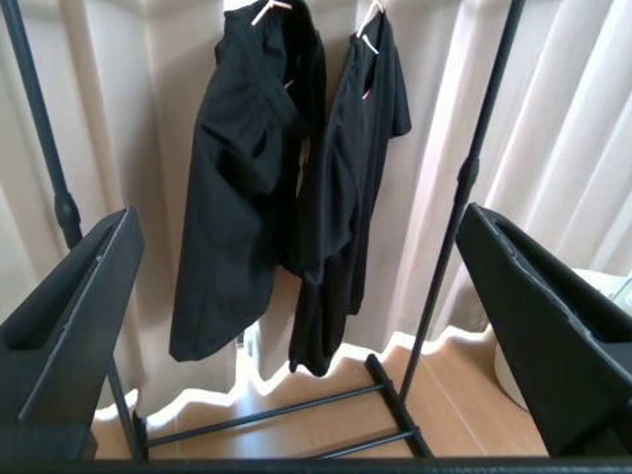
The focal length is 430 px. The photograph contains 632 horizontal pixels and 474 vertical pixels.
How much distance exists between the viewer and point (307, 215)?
612 mm

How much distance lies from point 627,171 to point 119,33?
1436 millimetres

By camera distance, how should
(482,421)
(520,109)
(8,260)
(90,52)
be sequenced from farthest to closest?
(482,421)
(520,109)
(8,260)
(90,52)

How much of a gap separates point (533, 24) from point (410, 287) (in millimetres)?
774

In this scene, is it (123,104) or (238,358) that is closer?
(123,104)

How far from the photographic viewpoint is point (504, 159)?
3.903 feet

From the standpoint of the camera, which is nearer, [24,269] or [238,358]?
[24,269]

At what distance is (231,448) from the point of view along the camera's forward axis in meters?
1.217

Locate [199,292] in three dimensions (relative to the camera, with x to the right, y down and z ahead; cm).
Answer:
(-16.3, 7.8, 58.4)

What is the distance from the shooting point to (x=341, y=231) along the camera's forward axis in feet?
2.107

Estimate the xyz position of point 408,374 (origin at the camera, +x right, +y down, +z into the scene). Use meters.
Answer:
(0.258, 0.389, 1.241)

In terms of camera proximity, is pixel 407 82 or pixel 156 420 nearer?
pixel 407 82

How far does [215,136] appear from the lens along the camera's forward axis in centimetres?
49.2

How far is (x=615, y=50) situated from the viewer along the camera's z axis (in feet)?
3.639

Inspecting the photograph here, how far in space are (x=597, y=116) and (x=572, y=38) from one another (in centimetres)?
26.3

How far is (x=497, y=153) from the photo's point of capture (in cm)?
116.4

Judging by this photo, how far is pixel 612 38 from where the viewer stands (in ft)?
3.568

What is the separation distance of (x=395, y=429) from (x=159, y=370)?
2.373 feet

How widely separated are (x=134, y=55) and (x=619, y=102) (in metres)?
1.213

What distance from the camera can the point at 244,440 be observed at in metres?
1.244

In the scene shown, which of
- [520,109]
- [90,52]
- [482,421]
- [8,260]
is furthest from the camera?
[482,421]

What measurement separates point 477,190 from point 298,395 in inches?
32.35

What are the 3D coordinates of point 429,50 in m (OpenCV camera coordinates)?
(0.240, -0.398, 0.940)
